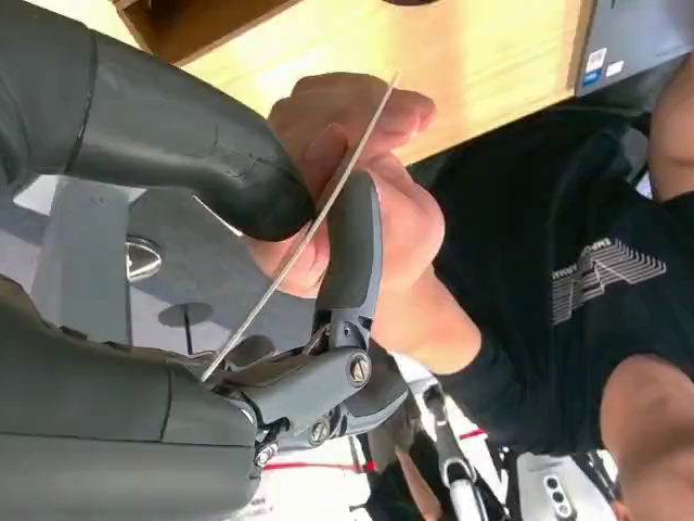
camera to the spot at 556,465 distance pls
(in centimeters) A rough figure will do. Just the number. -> 152
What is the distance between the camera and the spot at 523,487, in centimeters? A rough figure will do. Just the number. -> 154
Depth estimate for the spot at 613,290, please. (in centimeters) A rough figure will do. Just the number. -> 70
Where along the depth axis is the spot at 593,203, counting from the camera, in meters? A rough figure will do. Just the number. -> 0.76
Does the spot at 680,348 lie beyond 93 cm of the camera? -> no
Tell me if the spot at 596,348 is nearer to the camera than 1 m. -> yes
